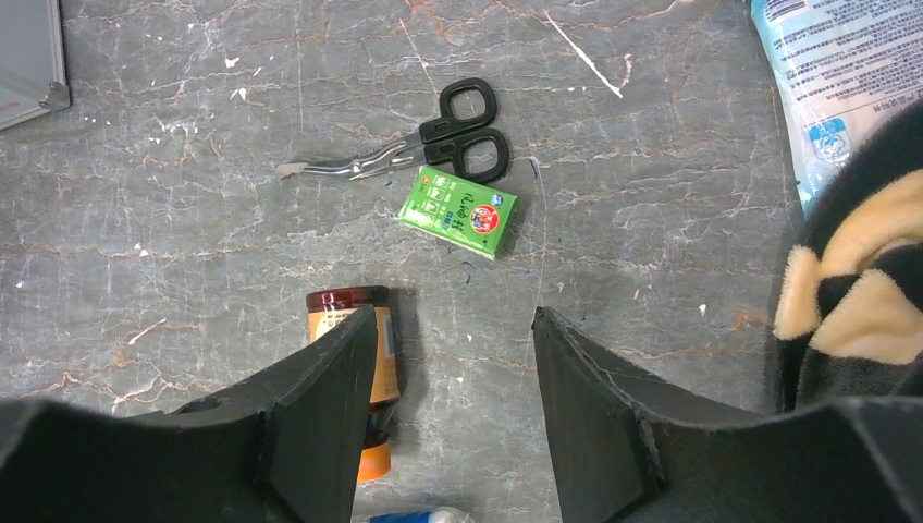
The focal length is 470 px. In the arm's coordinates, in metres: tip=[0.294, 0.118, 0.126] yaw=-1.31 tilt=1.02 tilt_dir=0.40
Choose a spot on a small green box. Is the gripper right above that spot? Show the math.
Small green box: at (453, 207)
Going straight down, the gripper lands at: (501, 316)
Offset right in the image ≈ -0.023 m
Offset up in the image ≈ 0.058 m
Image right, in the arm's axes = (cos(yaw), sin(yaw)) = (cos(-1.31), sin(-1.31)) = (0.258, -0.966)
Image up, in the arm's axes = (-sin(yaw), cos(yaw)) = (0.966, 0.258)
Move = offset right · image right + offset up · image up = -0.023 · (0.258, -0.966) + 0.058 · (0.966, 0.258) = (0.050, 0.037) m
Goal = tip + move = (0.294, 0.118) + (0.050, 0.037) = (0.344, 0.155) m
Length of the move = √(0.050² + 0.037²) = 0.062 m
Lined up (within 0.02 m)? 0.062 ≥ 0.02, so no
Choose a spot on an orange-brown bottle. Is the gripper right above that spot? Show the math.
Orange-brown bottle: at (331, 304)
Going straight down, the gripper lands at: (501, 316)
Offset right in the image ≈ -0.081 m
Offset up in the image ≈ 0.006 m
Image right, in the arm's axes = (cos(yaw), sin(yaw)) = (cos(-1.31), sin(-1.31)) = (0.258, -0.966)
Image up, in the arm's axes = (-sin(yaw), cos(yaw)) = (0.966, 0.258)
Move = offset right · image right + offset up · image up = -0.081 · (0.258, -0.966) + 0.006 · (0.966, 0.258) = (-0.015, 0.080) m
Goal = tip + move = (0.294, 0.118) + (-0.015, 0.080) = (0.279, 0.198) m
Length of the move = √((-0.015)² + 0.080²) = 0.081 m
Lined up (within 0.02 m)? 0.081 ≥ 0.02, so no
